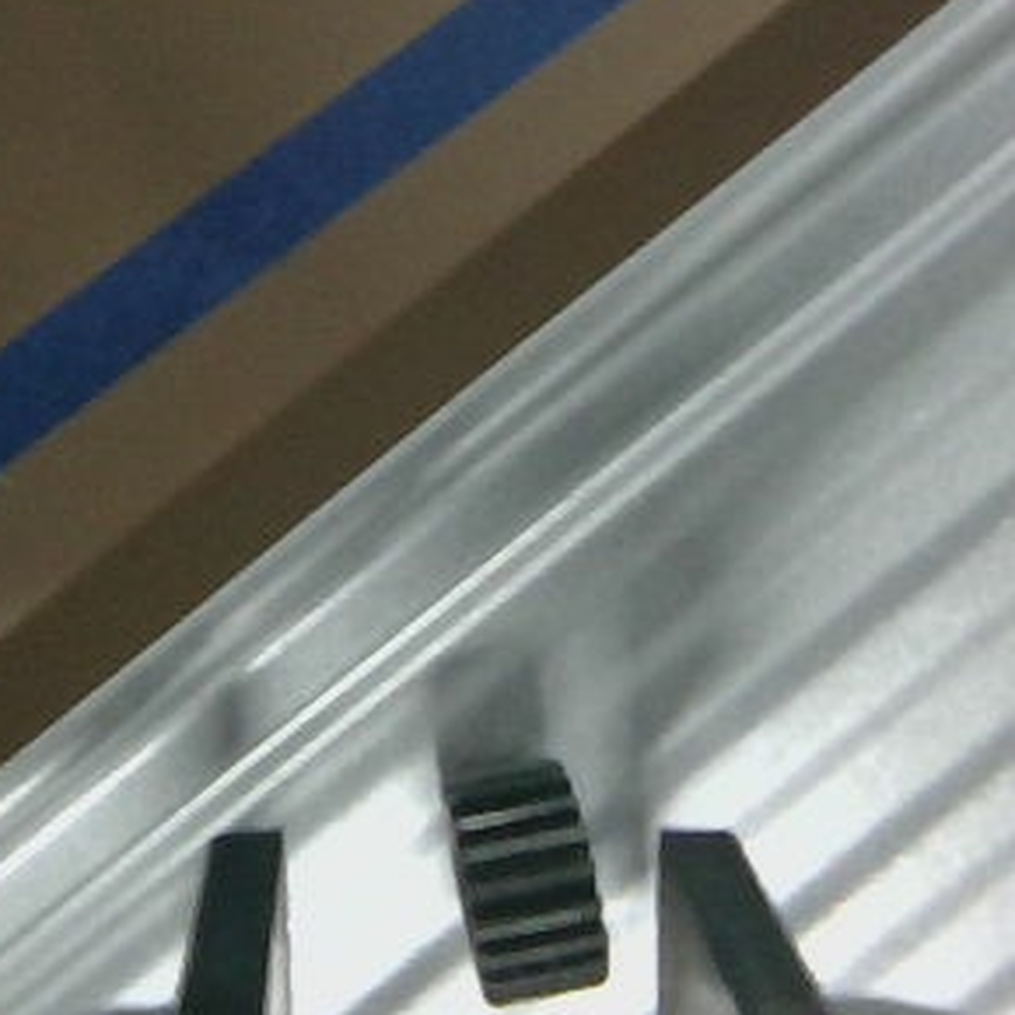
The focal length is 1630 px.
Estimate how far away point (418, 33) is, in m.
0.169
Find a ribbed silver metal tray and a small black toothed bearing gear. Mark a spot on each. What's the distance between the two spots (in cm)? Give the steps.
Ribbed silver metal tray: pixel (967, 523), depth ≈ 17.1 cm
Small black toothed bearing gear: pixel (519, 820), depth ≈ 15.4 cm
Offset across the image ≈ 5.5 cm
Depth offset = 17.1 - 15.4 = 1.7 cm
Total distance = √(offset across the image² + depth offset²) = √(5.5² + 1.7²) = 5.8 cm
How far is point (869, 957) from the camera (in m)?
0.171
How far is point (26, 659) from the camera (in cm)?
17.0
